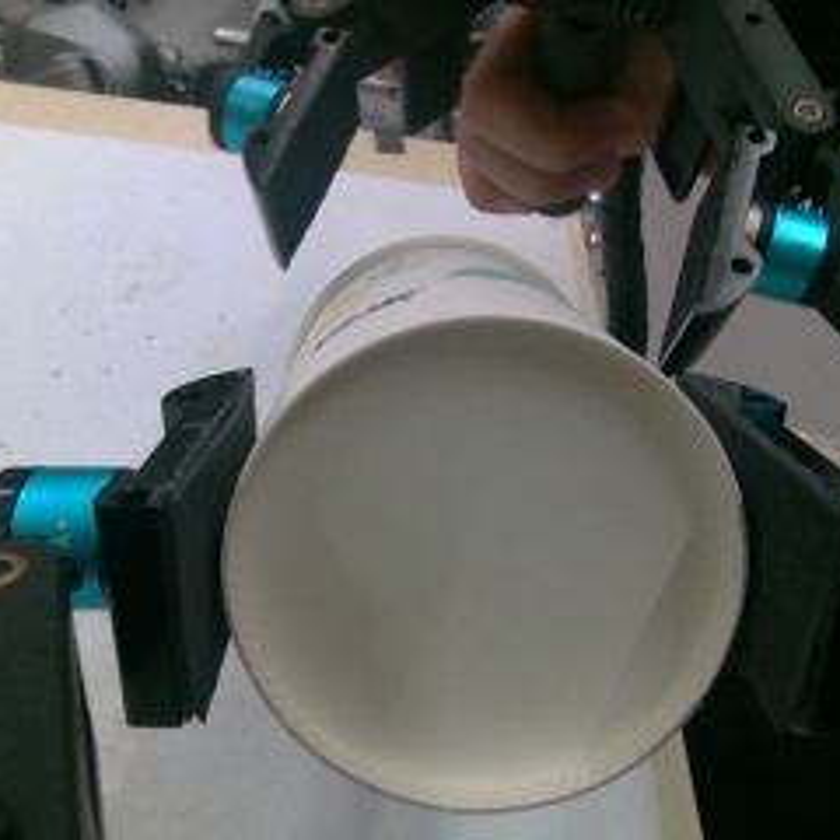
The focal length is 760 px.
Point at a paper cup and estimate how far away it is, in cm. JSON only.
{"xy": [484, 544], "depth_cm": 7.9}
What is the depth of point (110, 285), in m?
0.35
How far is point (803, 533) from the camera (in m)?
0.07
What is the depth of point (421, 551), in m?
0.08
